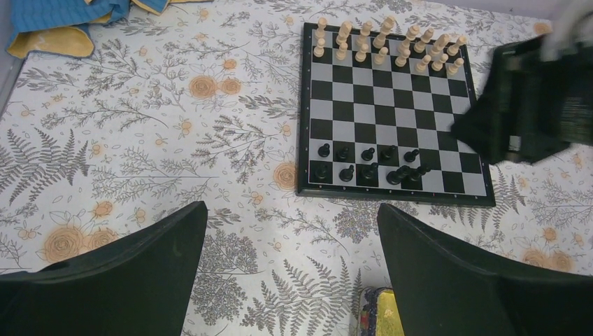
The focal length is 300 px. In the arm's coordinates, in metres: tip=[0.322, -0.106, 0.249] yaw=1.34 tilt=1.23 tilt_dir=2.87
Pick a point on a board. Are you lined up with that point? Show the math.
Board: at (375, 106)
Spot straight below the gripper: (271, 253)
Offset right in the picture ≈ 0.147 m
Offset up in the picture ≈ 0.211 m
Picture right, in the arm's axes = (cos(yaw), sin(yaw)) = (cos(1.34), sin(1.34)) = (0.229, 0.973)
Picture up, in the arm's axes = (-sin(yaw), cos(yaw)) = (-0.973, 0.229)
Move = offset right × picture right + offset up × picture up = 0.147 × (0.229, 0.973) + 0.211 × (-0.973, 0.229) = (-0.172, 0.191) m
Target = tip + move = (0.322, -0.106) + (-0.172, 0.191) = (0.150, 0.085) m
Length of the move = √((-0.172)² + 0.191²) = 0.257 m
Lined up (within 0.02 m)? 0.257 ≥ 0.02, so no
